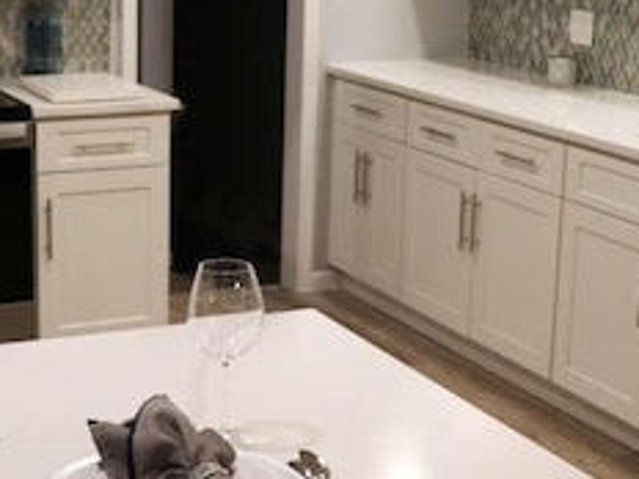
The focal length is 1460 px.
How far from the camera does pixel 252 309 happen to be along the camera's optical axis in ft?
5.80

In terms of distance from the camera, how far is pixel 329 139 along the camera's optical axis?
216 inches

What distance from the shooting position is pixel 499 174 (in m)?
4.53

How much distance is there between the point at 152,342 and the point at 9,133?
227 cm

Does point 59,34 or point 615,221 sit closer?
point 615,221

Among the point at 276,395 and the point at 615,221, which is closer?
the point at 276,395

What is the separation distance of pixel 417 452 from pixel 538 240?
2.65m

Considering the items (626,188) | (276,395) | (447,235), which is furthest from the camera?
(447,235)

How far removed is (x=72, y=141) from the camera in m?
4.44

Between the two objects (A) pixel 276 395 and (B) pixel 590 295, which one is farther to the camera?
(B) pixel 590 295

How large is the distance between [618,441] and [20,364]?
257cm

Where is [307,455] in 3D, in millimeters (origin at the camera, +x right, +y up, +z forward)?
(-16, -255, 1748)

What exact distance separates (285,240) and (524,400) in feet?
4.53

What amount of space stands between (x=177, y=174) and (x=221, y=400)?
4129 millimetres

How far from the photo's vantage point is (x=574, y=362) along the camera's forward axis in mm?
4302

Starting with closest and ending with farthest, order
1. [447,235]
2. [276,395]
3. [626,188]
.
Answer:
[276,395] < [626,188] < [447,235]

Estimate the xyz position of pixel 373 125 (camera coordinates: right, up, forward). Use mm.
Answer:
(190, 407, 5190)

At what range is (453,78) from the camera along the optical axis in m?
5.13

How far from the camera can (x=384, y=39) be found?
5524 mm

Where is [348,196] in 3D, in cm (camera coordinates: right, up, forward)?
(11, 16, 540)

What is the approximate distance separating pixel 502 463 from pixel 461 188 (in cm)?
298

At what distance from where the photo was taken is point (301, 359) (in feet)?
6.99

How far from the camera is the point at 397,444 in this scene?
72.2 inches
